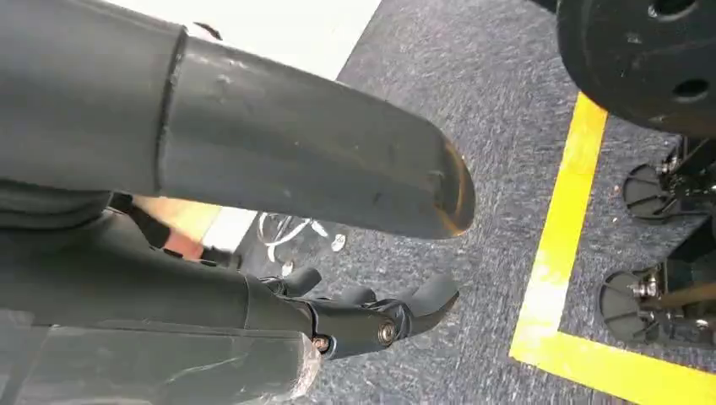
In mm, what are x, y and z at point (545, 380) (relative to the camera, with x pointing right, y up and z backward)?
(267, -251, -520)

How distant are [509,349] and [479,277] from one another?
13.8cm

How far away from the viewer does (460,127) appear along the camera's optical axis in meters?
0.896

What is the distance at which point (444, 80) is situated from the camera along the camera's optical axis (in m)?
1.032

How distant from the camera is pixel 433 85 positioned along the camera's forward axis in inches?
41.48

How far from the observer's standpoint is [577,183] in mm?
629

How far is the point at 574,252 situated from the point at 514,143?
0.902 ft

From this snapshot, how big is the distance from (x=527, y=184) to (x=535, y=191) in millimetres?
23

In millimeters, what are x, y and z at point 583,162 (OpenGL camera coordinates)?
(395, 76, -639)

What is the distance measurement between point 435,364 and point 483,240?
0.807 feet

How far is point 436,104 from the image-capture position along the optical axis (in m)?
1.002

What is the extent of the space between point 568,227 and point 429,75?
668 mm

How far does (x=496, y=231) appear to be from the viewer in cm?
69.3

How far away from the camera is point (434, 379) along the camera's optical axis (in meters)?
0.640

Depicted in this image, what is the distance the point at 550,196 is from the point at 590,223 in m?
0.088

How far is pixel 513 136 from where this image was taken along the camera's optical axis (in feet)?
2.526

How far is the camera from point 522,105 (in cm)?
79.6

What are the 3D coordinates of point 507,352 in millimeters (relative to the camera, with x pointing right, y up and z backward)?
(236, -233, -576)
